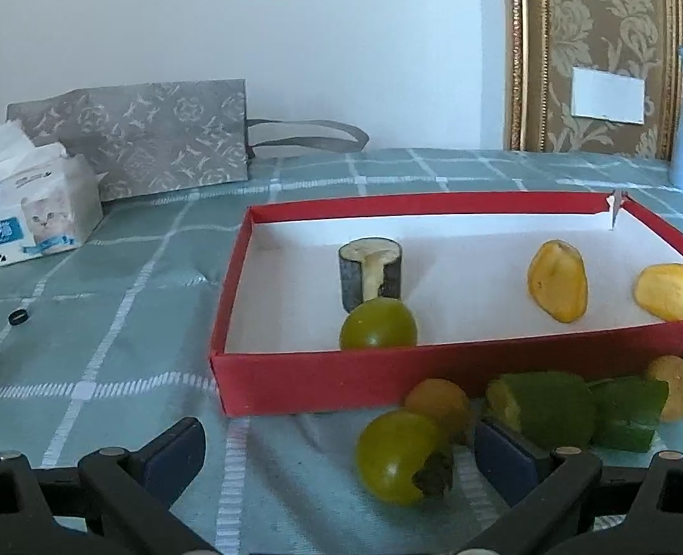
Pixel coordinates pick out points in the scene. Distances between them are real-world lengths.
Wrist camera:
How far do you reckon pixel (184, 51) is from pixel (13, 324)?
roughly 61.0 centimetres

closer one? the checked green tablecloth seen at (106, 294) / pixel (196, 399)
pixel (196, 399)

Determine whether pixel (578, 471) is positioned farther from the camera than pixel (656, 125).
no

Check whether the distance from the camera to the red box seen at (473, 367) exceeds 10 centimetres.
yes

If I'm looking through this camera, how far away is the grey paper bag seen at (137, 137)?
roughly 47.7 centimetres

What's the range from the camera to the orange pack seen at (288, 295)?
not in frame

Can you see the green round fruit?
yes

